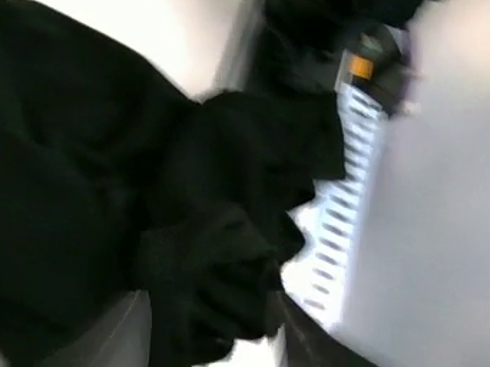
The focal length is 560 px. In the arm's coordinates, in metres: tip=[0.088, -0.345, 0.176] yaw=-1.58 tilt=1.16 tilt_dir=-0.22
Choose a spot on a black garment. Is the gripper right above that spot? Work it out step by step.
Black garment: at (92, 187)
Spot straight below the gripper: (75, 336)
Offset right in the image ≈ -0.004 m
Offset up in the image ≈ 0.070 m
Image right, in the arm's axes = (cos(yaw), sin(yaw)) = (cos(-1.58), sin(-1.58)) = (-0.009, -1.000)
Image up, in the arm's axes = (-sin(yaw), cos(yaw)) = (1.000, -0.009)
Move = offset right × image right + offset up × image up = -0.004 × (-0.009, -1.000) + 0.070 × (1.000, -0.009) = (0.070, 0.003) m
Goal = tip + move = (0.088, -0.345) + (0.070, 0.003) = (0.158, -0.342) m
Distance to move = √(0.070² + 0.003²) = 0.070 m
Lined up (within 0.02 m)? 0.070 ≥ 0.02, so no
